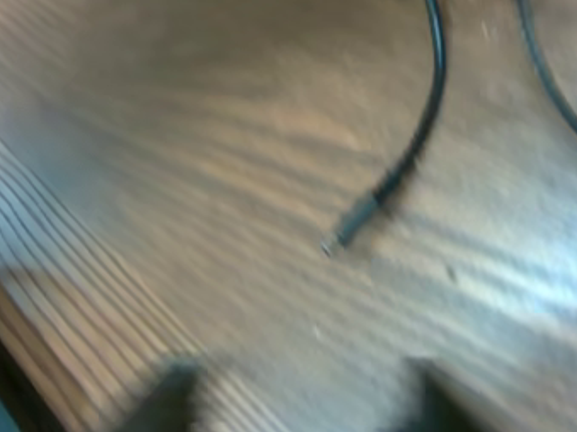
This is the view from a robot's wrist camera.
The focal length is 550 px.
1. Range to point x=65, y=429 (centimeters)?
29.1 cm.
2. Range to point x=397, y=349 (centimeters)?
22.1 cm.
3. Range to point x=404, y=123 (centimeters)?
23.8 cm.
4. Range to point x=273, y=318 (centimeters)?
24.9 cm.
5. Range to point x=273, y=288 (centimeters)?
25.2 cm.
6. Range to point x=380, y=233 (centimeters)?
23.3 cm.
